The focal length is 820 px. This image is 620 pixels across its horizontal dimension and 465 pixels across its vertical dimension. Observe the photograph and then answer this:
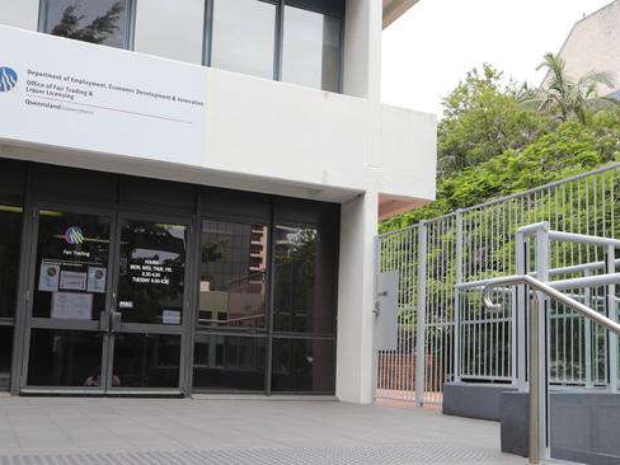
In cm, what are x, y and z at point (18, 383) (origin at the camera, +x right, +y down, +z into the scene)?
(-360, 186, 1016)

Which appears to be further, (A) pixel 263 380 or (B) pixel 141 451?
(A) pixel 263 380

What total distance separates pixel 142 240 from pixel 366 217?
316 centimetres

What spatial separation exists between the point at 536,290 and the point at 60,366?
7127 millimetres

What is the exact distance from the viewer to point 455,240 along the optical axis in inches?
399

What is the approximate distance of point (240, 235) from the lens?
464 inches

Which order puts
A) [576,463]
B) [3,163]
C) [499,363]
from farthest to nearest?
[3,163]
[499,363]
[576,463]

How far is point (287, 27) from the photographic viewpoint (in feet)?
39.8

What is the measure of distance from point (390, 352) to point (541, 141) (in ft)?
31.1

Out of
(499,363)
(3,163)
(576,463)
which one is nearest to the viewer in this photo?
(576,463)

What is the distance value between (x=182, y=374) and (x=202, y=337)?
1.85 feet

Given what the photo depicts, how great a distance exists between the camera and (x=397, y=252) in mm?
11390

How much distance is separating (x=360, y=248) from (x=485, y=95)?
1631cm

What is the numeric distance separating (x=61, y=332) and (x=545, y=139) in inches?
503

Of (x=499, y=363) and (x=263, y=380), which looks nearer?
(x=499, y=363)

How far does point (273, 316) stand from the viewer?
11.8 m

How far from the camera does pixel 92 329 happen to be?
10611mm

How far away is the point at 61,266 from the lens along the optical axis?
10541 millimetres

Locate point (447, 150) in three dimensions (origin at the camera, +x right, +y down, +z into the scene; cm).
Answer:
(475, -282, 2801)

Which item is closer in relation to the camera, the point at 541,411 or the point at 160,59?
the point at 541,411

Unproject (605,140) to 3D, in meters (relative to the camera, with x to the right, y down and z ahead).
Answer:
(9.13, -2.85, 25.01)

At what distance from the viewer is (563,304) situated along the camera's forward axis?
16.1ft

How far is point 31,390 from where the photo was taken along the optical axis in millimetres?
10195
